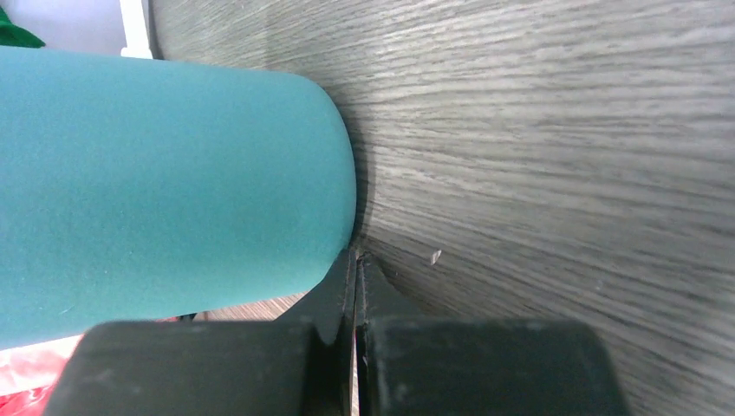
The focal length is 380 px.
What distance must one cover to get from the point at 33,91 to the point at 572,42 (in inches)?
5.20

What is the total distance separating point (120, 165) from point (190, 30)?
0.903 feet

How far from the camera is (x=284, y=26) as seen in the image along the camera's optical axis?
0.19 metres

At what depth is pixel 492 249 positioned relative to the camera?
0.346 ft

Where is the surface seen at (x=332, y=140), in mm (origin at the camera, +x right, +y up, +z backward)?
(-11, 26, -137)

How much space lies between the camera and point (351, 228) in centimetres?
14.7

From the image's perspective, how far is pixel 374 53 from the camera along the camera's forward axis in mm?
138

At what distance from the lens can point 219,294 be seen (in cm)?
12.4

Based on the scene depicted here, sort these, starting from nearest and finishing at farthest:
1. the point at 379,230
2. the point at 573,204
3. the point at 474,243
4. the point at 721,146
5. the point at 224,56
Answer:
1. the point at 721,146
2. the point at 573,204
3. the point at 474,243
4. the point at 379,230
5. the point at 224,56

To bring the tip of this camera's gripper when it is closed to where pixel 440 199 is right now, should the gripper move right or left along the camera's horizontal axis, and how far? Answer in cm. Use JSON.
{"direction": "right", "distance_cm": 2.8}

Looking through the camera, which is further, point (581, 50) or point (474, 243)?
point (474, 243)

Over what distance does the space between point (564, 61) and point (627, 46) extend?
0.042 feet

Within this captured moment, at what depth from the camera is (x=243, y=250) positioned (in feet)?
0.39

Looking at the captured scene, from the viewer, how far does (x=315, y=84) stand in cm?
15.3

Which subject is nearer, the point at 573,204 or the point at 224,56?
the point at 573,204

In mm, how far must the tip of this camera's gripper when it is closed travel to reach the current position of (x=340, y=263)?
28

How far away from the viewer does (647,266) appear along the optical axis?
7.7cm

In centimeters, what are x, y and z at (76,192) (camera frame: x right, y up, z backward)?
(-7.2, 0.5, -9.3)

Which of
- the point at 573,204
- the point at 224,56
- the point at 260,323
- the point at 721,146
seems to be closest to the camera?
the point at 260,323

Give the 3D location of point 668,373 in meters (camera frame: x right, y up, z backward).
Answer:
(0.062, -0.033, -0.076)

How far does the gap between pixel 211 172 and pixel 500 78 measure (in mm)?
85

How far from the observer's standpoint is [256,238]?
0.12 metres

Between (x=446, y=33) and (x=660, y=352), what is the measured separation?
0.10 meters

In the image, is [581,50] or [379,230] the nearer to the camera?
[581,50]

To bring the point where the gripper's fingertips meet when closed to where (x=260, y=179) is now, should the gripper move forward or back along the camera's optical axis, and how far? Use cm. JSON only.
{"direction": "back", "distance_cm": 3.1}

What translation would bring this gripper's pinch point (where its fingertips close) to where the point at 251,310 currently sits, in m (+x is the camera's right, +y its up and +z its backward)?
(-0.076, -0.052, -0.116)
